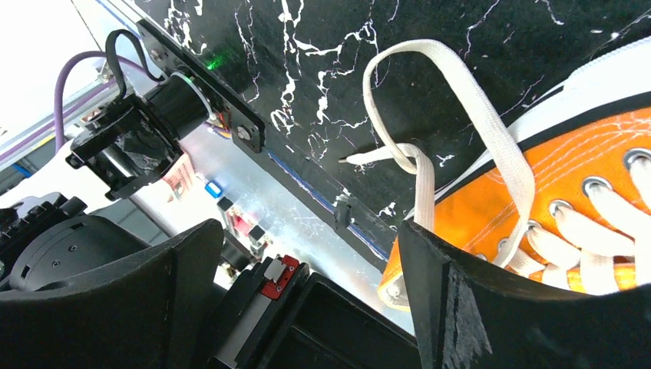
Input: I'd like the distance from the camera to point (219, 340). (Unit: metres) Tell me briefly.
Output: Roughly 0.126 m.
Input: Need the closer of point (120, 193) and point (255, 145) to the camera. Answer in a sentence.
Output: Point (120, 193) is nearer the lens.
Input: Would you say point (21, 264) sits under 0.4 m away from the camera? Yes or no?
Output: Yes
Input: Tell me the distance between the camera and point (295, 354). (Unit: metres) Tell me briefly.
Output: Depth: 0.140 m.
Input: Point (598, 48) nearer to the lens than point (149, 245)? Yes or no?
Output: Yes
Input: how far is it point (219, 340) to point (149, 245)
(Unit: metres) Answer in a sentence.
Output: I get 0.078 m.
